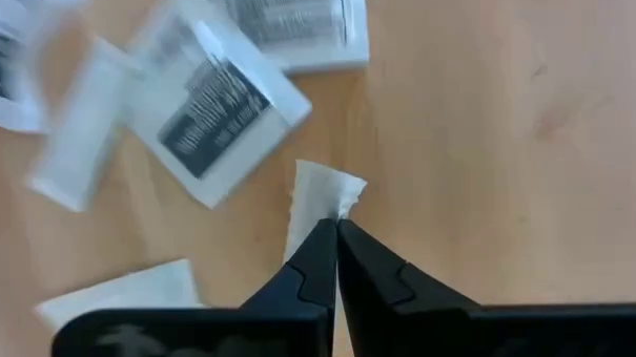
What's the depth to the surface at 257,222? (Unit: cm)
12

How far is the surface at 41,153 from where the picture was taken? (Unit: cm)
12

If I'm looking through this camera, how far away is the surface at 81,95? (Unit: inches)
5

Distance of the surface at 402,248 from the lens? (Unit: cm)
12

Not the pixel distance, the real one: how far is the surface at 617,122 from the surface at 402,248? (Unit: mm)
78

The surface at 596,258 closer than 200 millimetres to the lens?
yes

